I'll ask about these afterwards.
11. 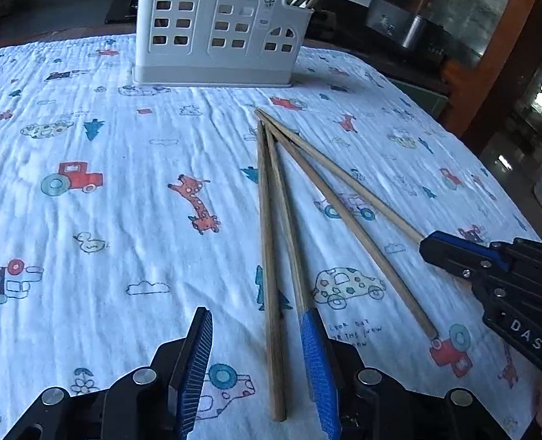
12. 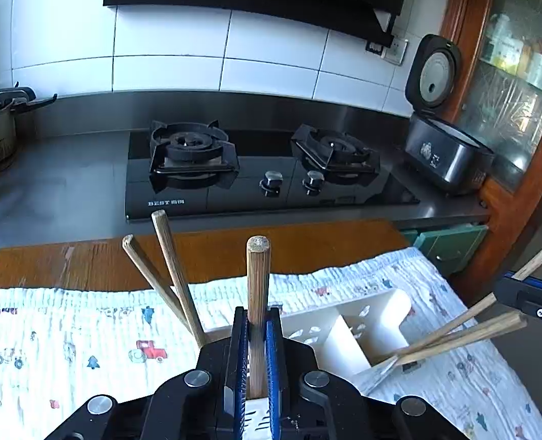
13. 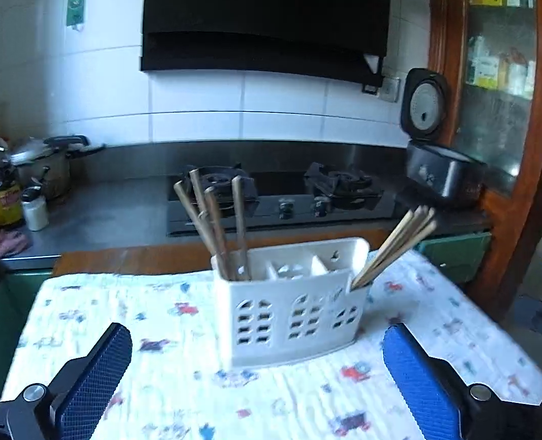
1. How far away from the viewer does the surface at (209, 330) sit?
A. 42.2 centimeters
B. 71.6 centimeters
A. 42.2 centimeters
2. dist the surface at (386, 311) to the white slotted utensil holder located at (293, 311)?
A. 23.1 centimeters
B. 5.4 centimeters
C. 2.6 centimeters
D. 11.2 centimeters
A. 23.1 centimeters
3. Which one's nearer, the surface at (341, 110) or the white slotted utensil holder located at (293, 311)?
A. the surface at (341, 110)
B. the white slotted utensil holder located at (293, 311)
B. the white slotted utensil holder located at (293, 311)
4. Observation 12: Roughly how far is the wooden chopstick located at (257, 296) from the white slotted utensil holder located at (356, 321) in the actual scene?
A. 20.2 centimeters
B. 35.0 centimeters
A. 20.2 centimeters
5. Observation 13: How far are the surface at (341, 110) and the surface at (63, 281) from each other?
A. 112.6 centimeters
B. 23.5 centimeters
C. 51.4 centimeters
A. 112.6 centimeters
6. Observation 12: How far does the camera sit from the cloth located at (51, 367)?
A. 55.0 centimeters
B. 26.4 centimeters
B. 26.4 centimeters
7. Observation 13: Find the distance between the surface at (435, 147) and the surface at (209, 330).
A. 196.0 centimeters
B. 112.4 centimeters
B. 112.4 centimeters
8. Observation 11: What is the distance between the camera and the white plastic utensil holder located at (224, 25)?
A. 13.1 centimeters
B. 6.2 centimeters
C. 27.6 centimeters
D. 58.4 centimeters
C. 27.6 centimeters
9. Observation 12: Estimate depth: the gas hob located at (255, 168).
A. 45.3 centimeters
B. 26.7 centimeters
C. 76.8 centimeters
C. 76.8 centimeters
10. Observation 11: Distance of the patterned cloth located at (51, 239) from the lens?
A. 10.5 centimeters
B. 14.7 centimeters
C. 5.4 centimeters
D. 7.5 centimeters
B. 14.7 centimeters
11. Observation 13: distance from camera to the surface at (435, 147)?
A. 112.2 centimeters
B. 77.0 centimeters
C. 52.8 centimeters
A. 112.2 centimeters
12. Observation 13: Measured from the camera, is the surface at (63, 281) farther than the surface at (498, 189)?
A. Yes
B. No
B. No
